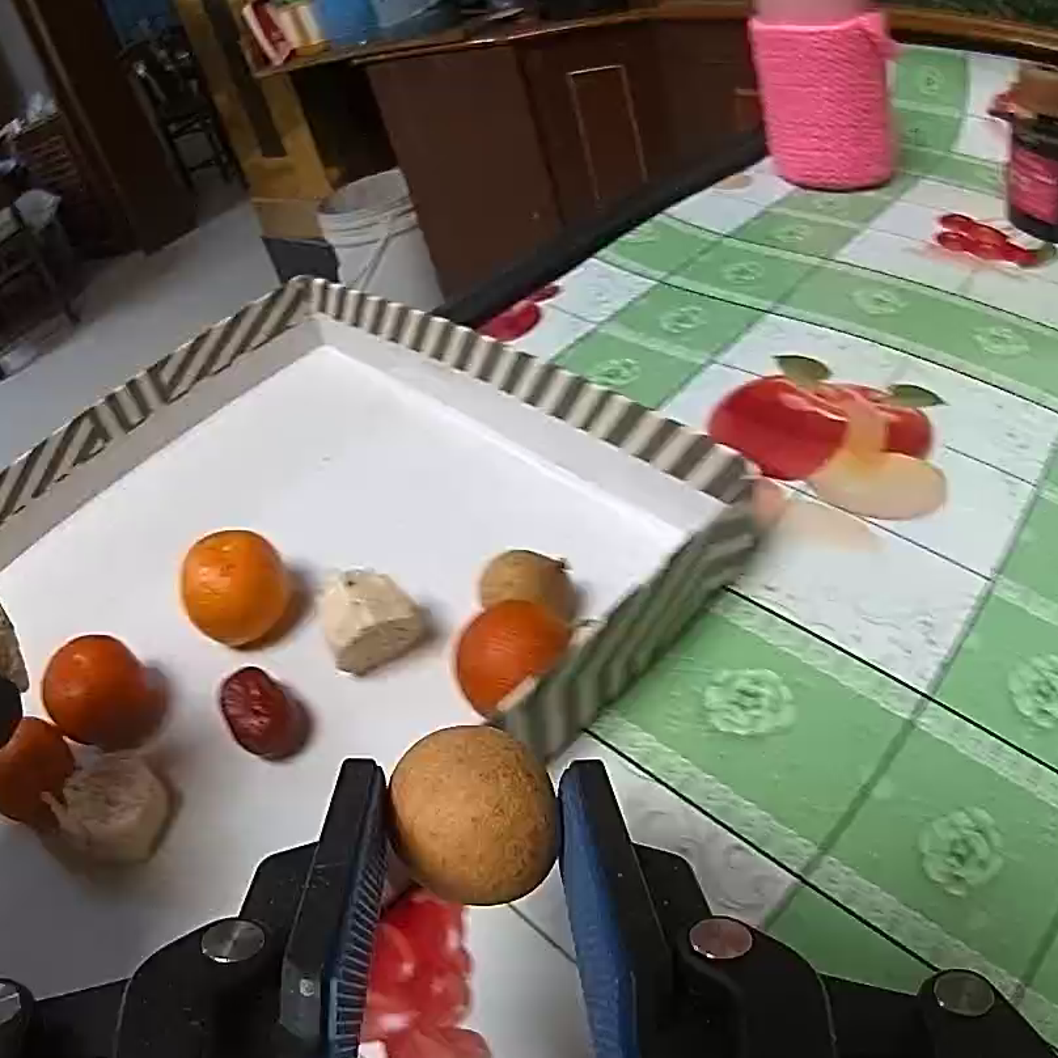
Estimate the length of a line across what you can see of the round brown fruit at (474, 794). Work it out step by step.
Physical span ≈ 2.7 cm
Endpoints: (474, 726), (474, 905)
Apparent span = 905 - 726 = 179 px
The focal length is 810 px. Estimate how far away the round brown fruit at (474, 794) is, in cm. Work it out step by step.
Depth = focal length * physical span / apparent span = 810 * 2.7 / 179 = 12.2 cm
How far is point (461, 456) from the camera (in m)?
0.282
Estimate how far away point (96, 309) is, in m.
2.965
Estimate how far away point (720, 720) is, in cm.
19.5
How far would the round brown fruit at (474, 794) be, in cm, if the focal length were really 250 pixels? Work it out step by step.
Depth = focal length * physical span / apparent span = 250 * 2.7 / 179 = 3.8 cm
